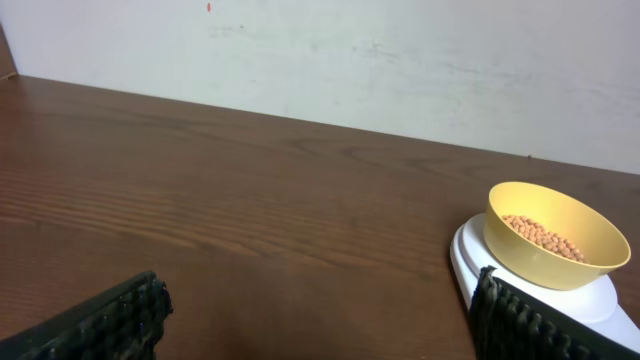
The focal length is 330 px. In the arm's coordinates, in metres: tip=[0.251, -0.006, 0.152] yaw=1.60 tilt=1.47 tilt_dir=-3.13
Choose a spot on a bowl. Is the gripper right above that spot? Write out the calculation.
Bowl: pixel (560, 262)
Where the gripper would land: below the picture
Offset right in the picture: about 0.207 m
Offset up in the picture: about 0.122 m
Picture right, in the arm's axes = (cos(yaw), sin(yaw)) = (cos(1.60), sin(1.60)) = (-0.029, 1.000)
Picture up, in the arm's axes = (-sin(yaw), cos(yaw)) = (-1.000, -0.029)
Move = offset right * picture right + offset up * picture up = 0.207 * (-0.029, 1.000) + 0.122 * (-1.000, -0.029) = (-0.128, 0.203) m
Goal = tip + move = (0.251, -0.006) + (-0.128, 0.203) = (0.123, 0.197) m
Distance to move = sqrt((-0.128)^2 + 0.203^2) = 0.240 m
Lined up (within 0.02 m)? 0.240 >= 0.02, so no
